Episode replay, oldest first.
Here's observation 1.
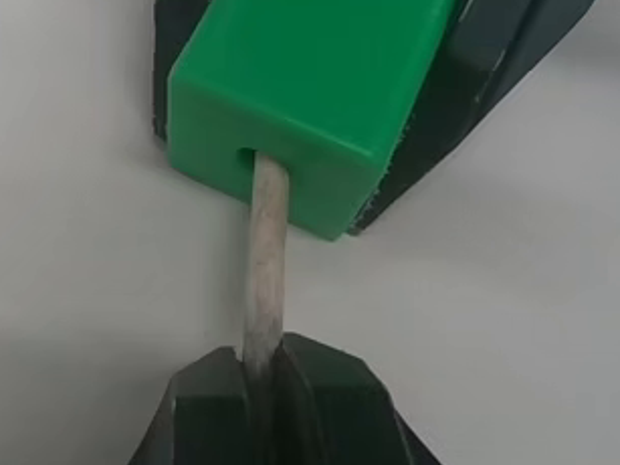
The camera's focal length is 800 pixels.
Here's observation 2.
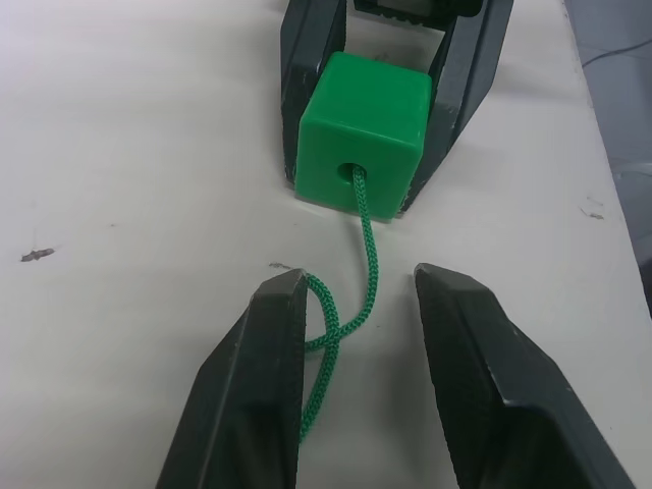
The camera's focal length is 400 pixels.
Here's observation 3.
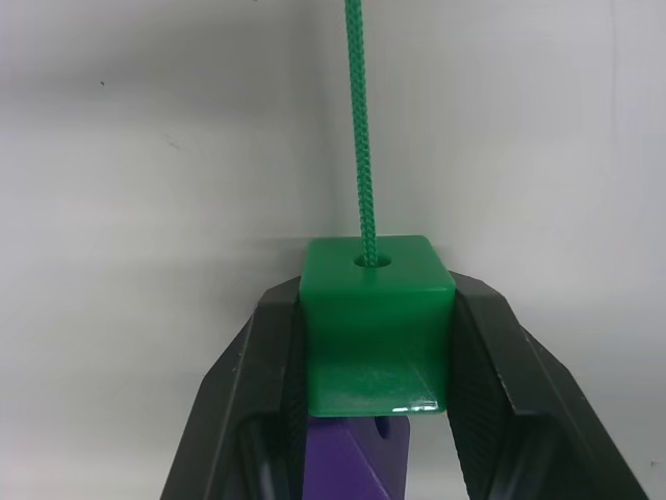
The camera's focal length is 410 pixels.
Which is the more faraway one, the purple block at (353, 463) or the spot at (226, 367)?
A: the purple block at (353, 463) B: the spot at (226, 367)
A: the purple block at (353, 463)
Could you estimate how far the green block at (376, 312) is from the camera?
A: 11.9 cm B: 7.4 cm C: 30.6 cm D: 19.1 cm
B: 7.4 cm
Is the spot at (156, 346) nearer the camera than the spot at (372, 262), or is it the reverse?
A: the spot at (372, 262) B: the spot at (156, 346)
A: the spot at (372, 262)
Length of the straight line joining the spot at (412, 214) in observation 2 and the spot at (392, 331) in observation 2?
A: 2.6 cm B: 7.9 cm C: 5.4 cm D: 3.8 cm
D: 3.8 cm
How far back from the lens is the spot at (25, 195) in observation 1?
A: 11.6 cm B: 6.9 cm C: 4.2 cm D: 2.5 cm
A: 11.6 cm
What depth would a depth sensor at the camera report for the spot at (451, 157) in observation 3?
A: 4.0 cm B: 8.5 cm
B: 8.5 cm
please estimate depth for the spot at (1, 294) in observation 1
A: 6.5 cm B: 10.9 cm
B: 10.9 cm
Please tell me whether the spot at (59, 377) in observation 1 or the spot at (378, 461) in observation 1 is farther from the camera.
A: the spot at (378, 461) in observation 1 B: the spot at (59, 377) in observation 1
B: the spot at (59, 377) in observation 1
